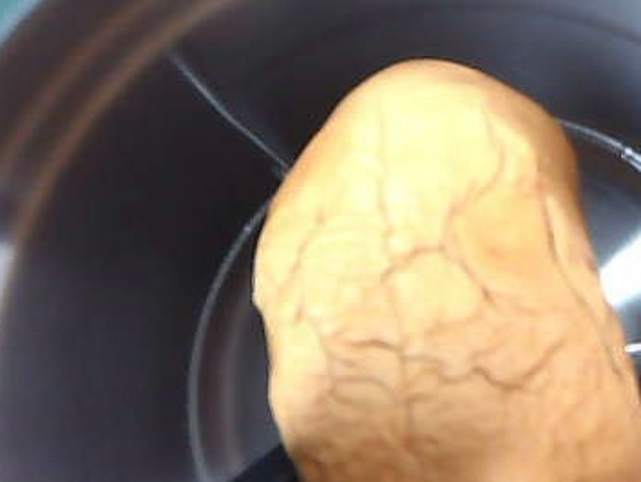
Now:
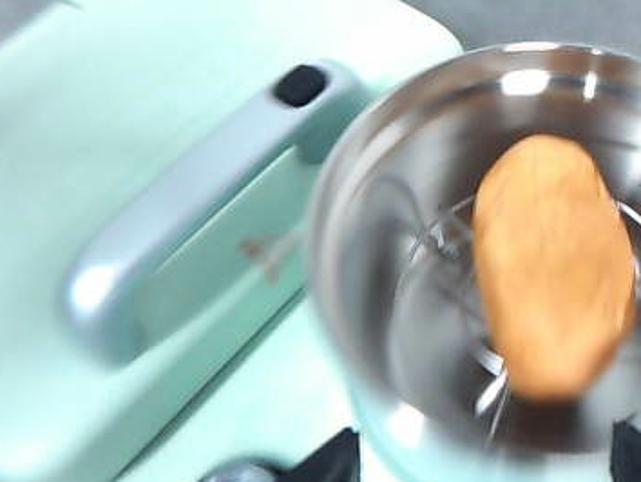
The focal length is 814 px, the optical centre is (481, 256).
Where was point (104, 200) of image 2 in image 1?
out of view
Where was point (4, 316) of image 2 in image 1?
out of view
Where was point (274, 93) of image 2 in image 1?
out of view
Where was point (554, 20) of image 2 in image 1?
out of view
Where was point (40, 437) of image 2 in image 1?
out of view
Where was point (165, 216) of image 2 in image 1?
out of view
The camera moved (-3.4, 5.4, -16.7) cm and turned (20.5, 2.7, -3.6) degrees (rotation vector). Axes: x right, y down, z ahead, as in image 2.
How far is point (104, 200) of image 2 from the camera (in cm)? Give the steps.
Match in image 1: out of view, so can't triangulate
Estimated depth ≈ 31.3 cm
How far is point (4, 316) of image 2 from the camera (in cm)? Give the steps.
Match in image 1: out of view, so can't triangulate
Estimated depth ≈ 29.1 cm
